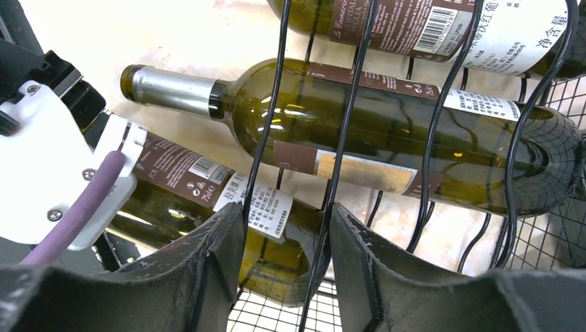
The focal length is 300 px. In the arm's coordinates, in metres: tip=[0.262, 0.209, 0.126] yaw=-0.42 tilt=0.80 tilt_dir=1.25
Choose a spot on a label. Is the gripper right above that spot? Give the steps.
Label: at (271, 203)
Where the gripper would land: (301, 182)
Offset right in the image ≈ -0.013 m
Offset up in the image ≈ -0.003 m
Image right, in the arm's axes = (cos(yaw), sin(yaw)) = (cos(-0.42), sin(-0.42)) = (0.913, -0.408)
Image up, in the arm's axes = (-sin(yaw), cos(yaw)) = (0.408, 0.913)
Move = offset right · image right + offset up · image up = -0.013 · (0.913, -0.408) + (-0.003) · (0.408, 0.913) = (-0.013, 0.003) m
Target = tip + move = (0.262, 0.209) + (-0.013, 0.003) = (0.249, 0.212) m
Length of the move = √((-0.013)² + 0.003²) = 0.013 m
Lined up (within 0.02 m)? 0.013 < 0.02, so yes
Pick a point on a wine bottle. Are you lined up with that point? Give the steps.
Wine bottle: at (395, 102)
Where the gripper would land: (301, 182)
Offset right in the image ≈ 0.060 m
Offset up in the image ≈ 0.057 m
Image right, in the arm's axes = (cos(yaw), sin(yaw)) = (cos(-0.42), sin(-0.42)) = (0.913, -0.408)
Image up, in the arm's axes = (-sin(yaw), cos(yaw)) = (0.408, 0.913)
Move = offset right · image right + offset up · image up = 0.060 · (0.913, -0.408) + 0.057 · (0.408, 0.913) = (0.078, 0.028) m
Target = tip + move = (0.262, 0.209) + (0.078, 0.028) = (0.340, 0.237) m
Length of the move = √(0.078² + 0.028²) = 0.083 m
Lined up (within 0.02 m)? 0.083 ≥ 0.02, so no
